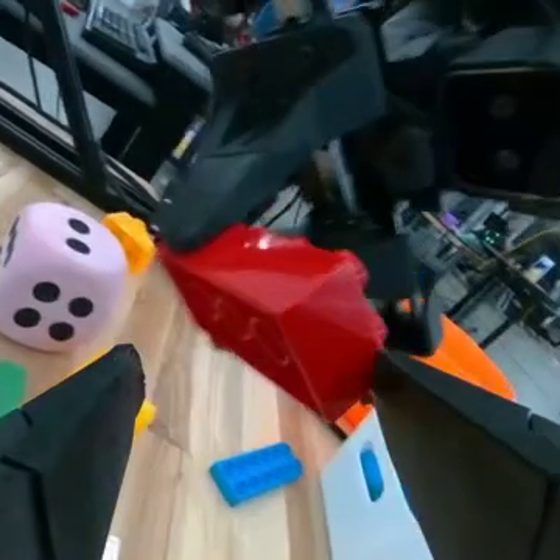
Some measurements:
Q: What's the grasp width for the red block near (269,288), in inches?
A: The red block near (269,288) is approximately 1.2 in in width.
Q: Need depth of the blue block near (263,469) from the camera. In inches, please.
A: By my estimate, the blue block near (263,469) is 15.7 in from the camera.
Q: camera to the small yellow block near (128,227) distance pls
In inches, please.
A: By my estimate, the small yellow block near (128,227) is 20.9 in from the camera.
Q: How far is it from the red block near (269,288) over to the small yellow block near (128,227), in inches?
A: The actual distance between the red block near (269,288) and the small yellow block near (128,227) is close to 17.2 in.
